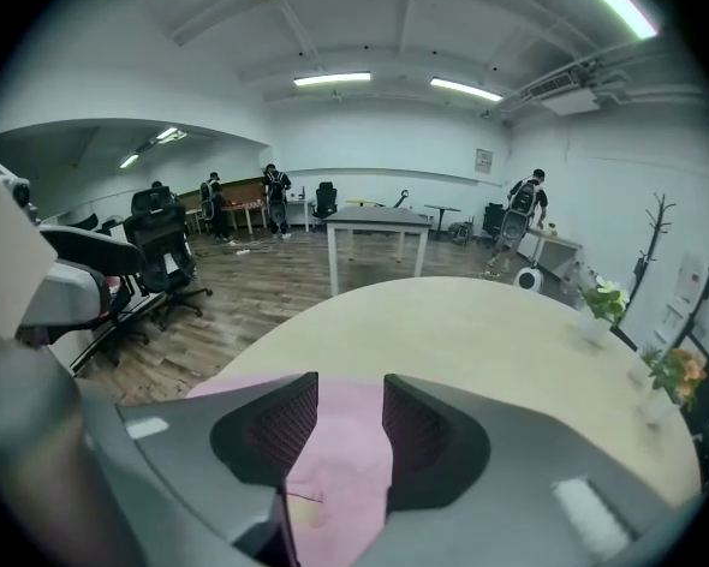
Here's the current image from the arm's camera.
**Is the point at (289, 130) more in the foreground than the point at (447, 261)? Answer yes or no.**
No

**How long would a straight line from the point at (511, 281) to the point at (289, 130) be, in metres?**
That's roughly 5.4 m.

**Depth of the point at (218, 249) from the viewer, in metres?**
Close to 3.2 m.

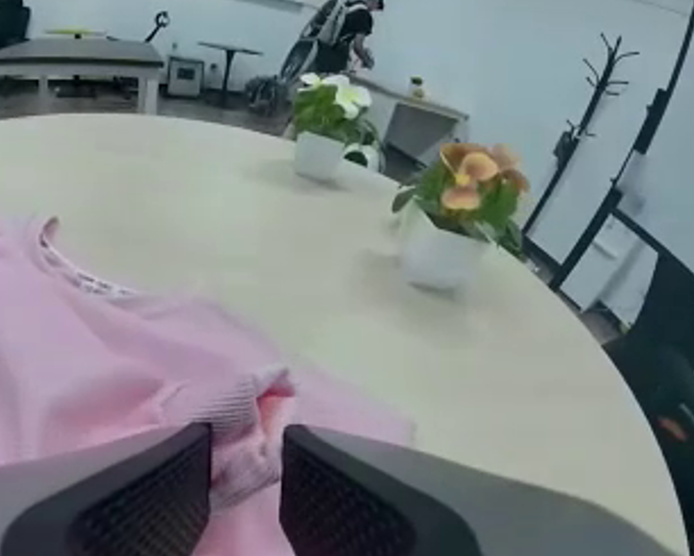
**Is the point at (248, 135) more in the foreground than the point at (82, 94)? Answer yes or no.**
Yes

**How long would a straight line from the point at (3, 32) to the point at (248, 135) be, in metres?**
That's roughly 4.4 m.

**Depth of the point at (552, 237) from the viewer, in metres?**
Close to 2.6 m.

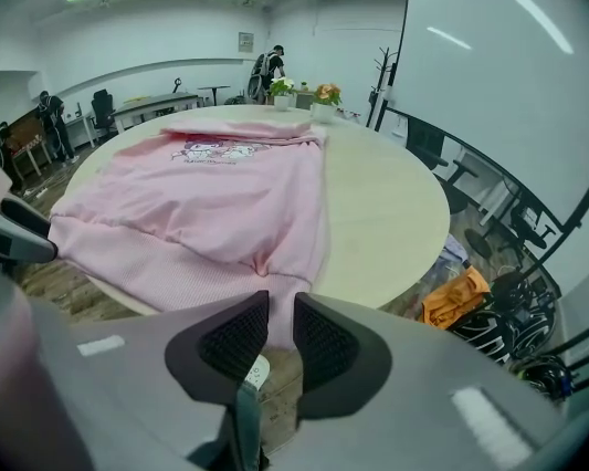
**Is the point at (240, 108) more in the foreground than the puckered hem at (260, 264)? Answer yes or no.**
No

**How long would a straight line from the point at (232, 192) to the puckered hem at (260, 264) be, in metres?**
That's roughly 0.1 m.

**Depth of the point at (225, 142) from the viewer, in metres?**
Close to 0.3 m.

